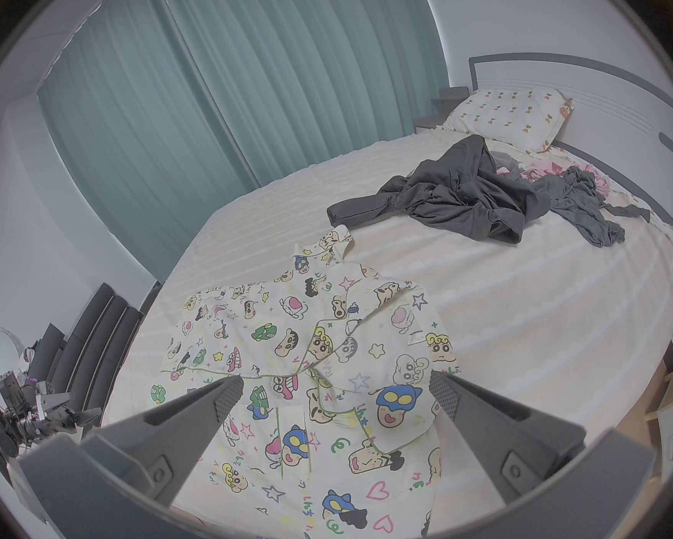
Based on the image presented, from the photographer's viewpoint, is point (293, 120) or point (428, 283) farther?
point (293, 120)

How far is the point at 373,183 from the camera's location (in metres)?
0.649

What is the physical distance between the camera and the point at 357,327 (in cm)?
28.3

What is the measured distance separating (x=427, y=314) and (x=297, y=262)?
295 mm

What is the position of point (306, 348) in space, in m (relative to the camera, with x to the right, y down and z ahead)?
(-0.045, 0.120, 0.286)

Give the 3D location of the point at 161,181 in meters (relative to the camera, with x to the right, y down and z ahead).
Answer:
(-1.448, -0.753, 1.231)

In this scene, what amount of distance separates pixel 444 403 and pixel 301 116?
1.570 meters

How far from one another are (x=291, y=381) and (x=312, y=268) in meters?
0.232

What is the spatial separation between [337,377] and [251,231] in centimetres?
64.7

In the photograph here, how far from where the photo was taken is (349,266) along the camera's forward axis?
0.351 metres

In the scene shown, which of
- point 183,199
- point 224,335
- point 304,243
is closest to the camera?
point 224,335

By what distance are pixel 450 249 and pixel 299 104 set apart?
138.8cm

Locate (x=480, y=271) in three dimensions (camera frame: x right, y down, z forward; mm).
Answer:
(242, 0, 290)

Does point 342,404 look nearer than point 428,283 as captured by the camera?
Yes

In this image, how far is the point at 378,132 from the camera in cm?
130.0

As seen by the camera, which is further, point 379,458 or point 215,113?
point 215,113

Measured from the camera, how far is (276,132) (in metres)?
1.198

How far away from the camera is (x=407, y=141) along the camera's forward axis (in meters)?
0.969

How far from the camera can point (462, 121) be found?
819mm

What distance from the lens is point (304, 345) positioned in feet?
0.956

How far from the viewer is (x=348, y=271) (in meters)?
0.347

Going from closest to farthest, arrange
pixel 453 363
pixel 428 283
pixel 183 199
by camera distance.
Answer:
1. pixel 453 363
2. pixel 428 283
3. pixel 183 199

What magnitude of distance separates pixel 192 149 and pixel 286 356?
1685 millimetres
